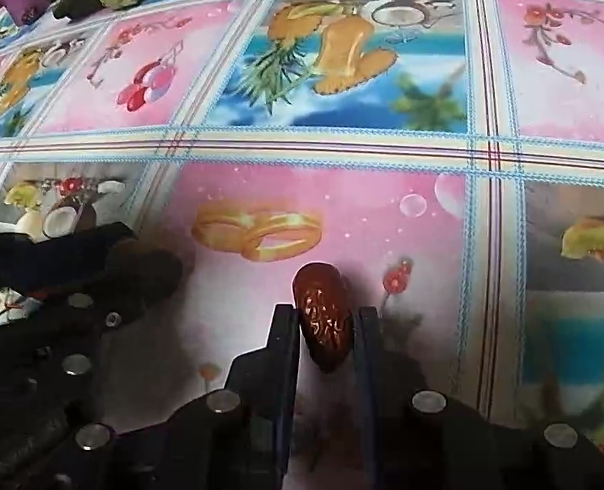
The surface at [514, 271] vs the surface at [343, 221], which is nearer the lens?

The surface at [514, 271]

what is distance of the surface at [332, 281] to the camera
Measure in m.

0.12 m

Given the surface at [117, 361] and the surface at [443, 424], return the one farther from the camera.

The surface at [117, 361]

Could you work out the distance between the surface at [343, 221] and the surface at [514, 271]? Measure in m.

0.06 m

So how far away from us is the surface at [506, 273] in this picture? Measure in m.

0.13 m

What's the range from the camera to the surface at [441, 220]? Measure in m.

0.14 m

